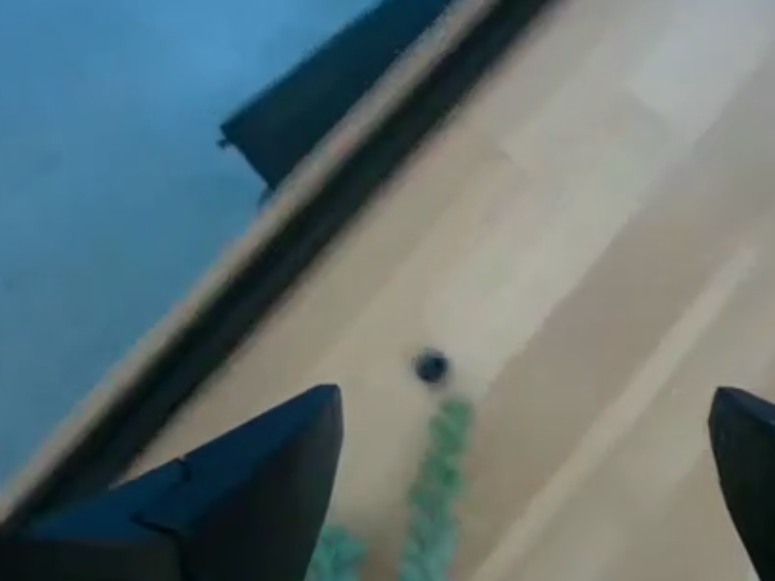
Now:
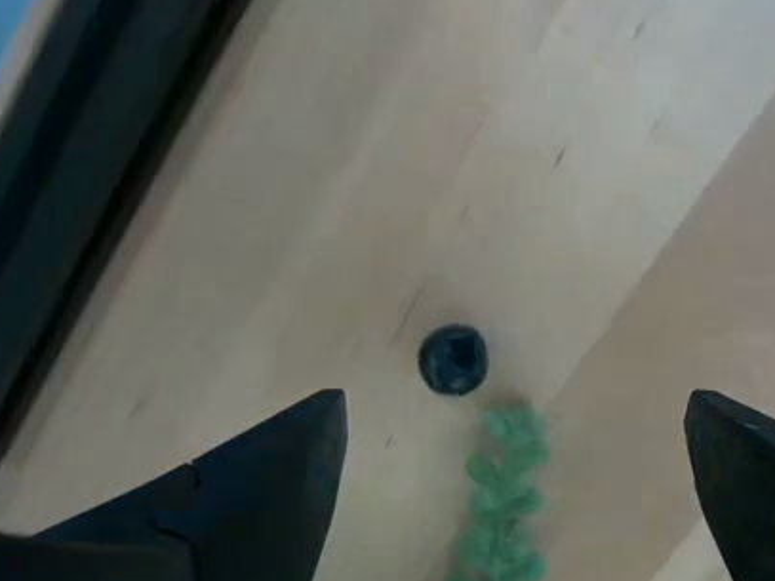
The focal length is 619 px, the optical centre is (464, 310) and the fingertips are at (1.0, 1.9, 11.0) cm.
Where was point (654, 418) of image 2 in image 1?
[551, 400]
